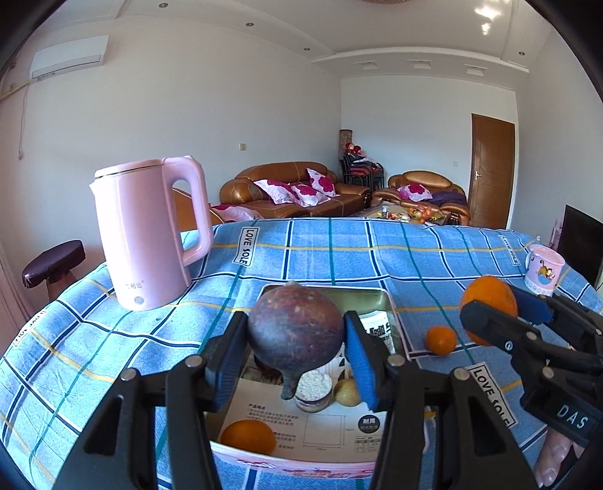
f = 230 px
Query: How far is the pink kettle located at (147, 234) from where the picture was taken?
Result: Approximately 0.274 m
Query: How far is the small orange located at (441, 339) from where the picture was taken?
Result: Approximately 0.201 m
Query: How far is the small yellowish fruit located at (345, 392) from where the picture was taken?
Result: Approximately 0.162 m
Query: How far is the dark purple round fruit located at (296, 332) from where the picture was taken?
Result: Approximately 0.096 m
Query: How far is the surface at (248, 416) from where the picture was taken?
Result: Approximately 0.160 m
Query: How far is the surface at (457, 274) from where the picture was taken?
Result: Approximately 0.357 m
